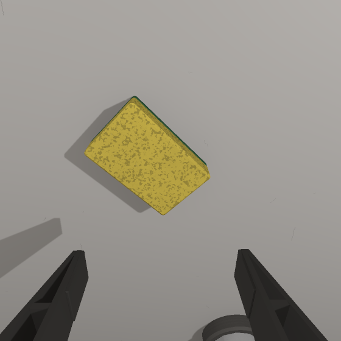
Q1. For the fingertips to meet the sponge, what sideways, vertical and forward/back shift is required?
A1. It needs 1.2 centimetres left, 1.1 centimetres up and 10.7 centimetres forward.

